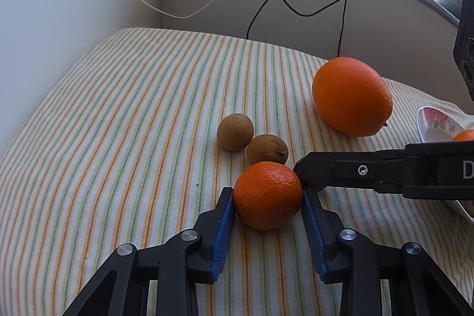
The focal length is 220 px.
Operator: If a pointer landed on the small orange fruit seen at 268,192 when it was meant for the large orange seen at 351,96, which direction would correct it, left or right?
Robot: right
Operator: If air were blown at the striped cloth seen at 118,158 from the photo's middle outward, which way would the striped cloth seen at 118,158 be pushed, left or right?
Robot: left
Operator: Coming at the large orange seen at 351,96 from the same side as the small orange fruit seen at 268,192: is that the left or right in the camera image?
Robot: left
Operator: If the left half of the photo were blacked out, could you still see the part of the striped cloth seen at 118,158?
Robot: no
